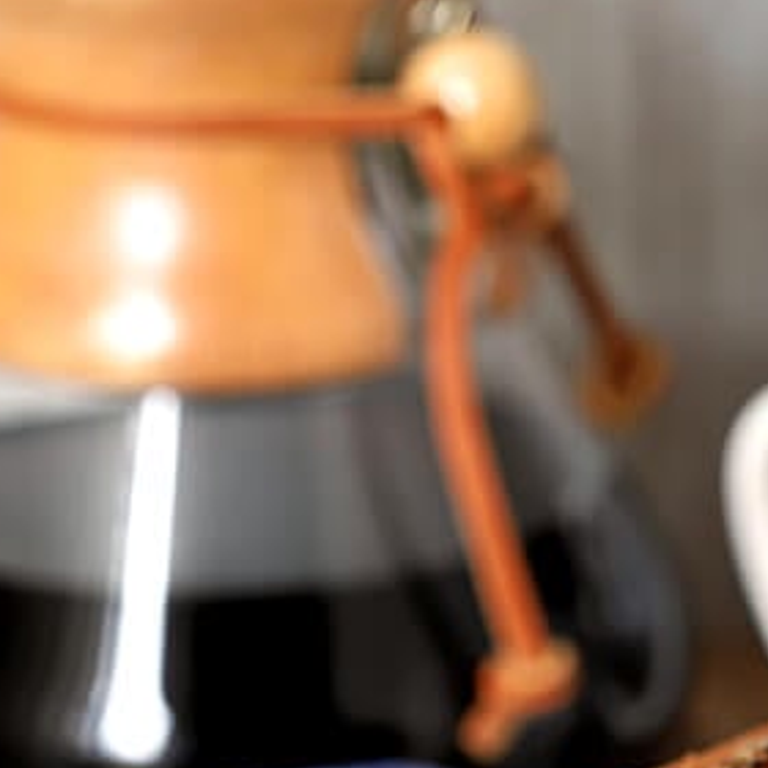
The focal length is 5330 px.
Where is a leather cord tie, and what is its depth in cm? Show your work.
Position in the image: (448, 344)
Opposite edges: (336, 86), (574, 700)
Apparent span = √((574 − 336)² + (700 − 86)²) = 659 px
Real span ≈ 10.2 cm
Distance = focal length × real span / apparent span = 5330 × 10.2 / 659 = 82.5 cm
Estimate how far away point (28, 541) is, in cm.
83.1
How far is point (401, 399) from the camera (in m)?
0.840
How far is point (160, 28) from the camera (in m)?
0.801
